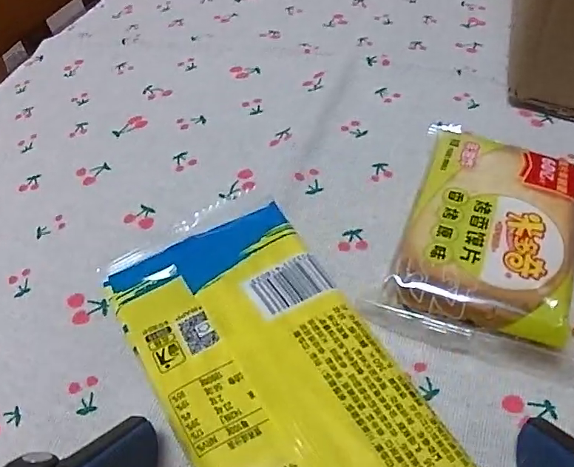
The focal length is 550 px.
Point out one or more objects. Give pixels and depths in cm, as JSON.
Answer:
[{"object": "cherry-print tablecloth", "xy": [211, 39], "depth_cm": 30.9}, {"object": "long yellow plastic snack packet", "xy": [300, 401], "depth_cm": 15.0}]

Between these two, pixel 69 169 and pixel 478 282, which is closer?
pixel 478 282

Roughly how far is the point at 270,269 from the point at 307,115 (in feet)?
0.313

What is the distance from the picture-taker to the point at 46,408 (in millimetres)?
158

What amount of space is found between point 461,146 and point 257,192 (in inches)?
3.16

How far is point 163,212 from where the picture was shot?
0.213m

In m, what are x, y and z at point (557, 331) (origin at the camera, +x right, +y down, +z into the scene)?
(0.080, 0.028, 0.148)

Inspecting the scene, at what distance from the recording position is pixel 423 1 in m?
0.336

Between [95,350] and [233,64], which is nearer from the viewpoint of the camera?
[95,350]

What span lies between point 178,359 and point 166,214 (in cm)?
6.9

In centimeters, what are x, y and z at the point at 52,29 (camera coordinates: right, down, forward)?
(-21.1, -18.5, 43.9)

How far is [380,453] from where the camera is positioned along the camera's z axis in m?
0.137

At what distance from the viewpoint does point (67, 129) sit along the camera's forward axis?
10.27 inches

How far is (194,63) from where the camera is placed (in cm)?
29.1

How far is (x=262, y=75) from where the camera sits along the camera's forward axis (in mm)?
277

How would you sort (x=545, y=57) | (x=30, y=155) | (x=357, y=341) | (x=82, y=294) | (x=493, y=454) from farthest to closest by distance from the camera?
(x=30, y=155) > (x=545, y=57) > (x=82, y=294) > (x=357, y=341) > (x=493, y=454)

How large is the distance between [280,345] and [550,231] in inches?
3.76

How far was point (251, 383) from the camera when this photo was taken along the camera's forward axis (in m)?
0.154
